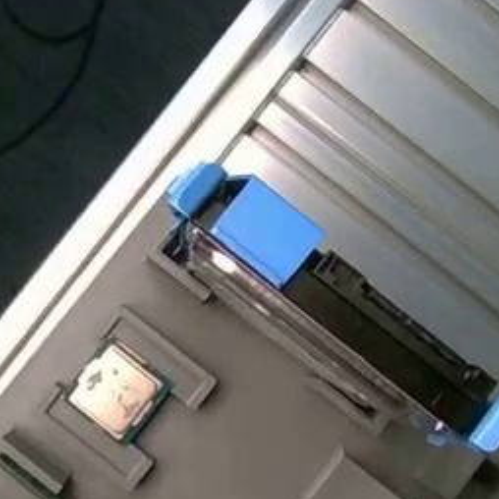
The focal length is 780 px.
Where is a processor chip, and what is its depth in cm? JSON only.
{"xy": [118, 391], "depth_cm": 35.1}
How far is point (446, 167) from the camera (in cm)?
37.7
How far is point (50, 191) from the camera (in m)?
1.170
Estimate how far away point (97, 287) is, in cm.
36.5
